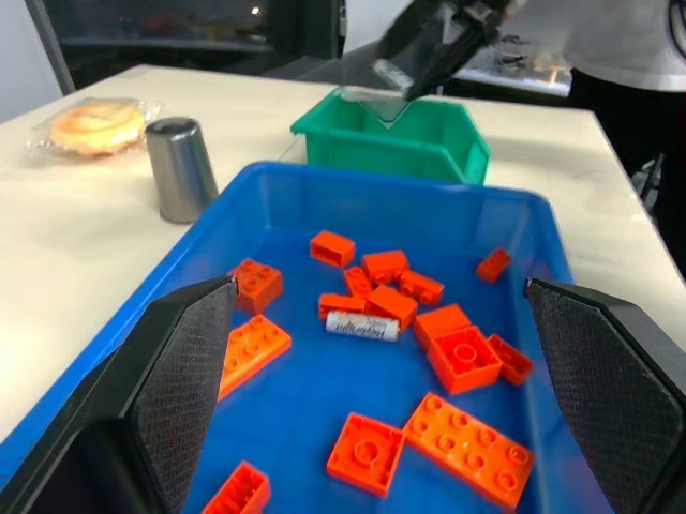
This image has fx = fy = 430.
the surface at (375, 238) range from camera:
35 cm
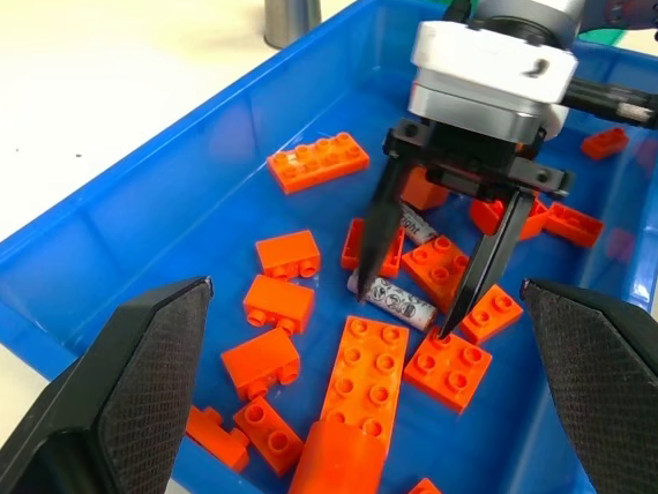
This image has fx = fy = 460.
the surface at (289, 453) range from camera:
18 cm
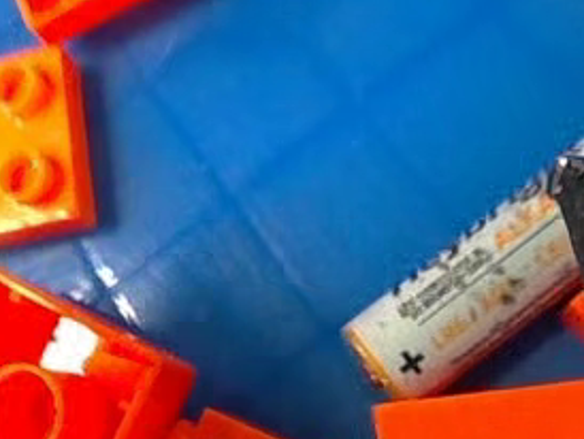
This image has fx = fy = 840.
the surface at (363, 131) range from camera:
14 cm
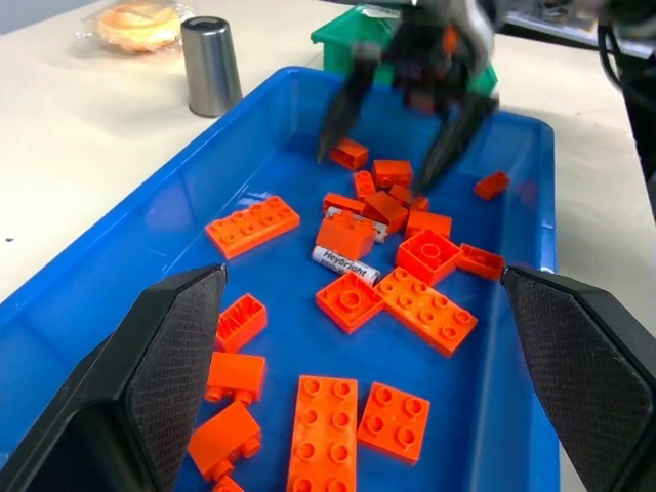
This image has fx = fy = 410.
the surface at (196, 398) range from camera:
8 cm
